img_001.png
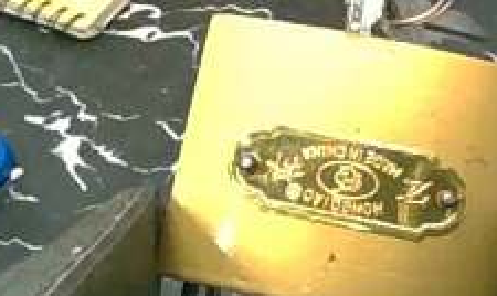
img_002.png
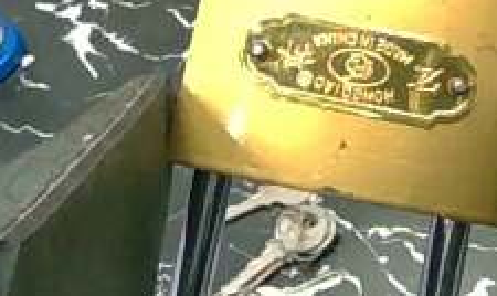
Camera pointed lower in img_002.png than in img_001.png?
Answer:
Yes
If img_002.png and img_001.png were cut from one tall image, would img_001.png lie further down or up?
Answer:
Up
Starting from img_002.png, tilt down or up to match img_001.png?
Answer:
Up
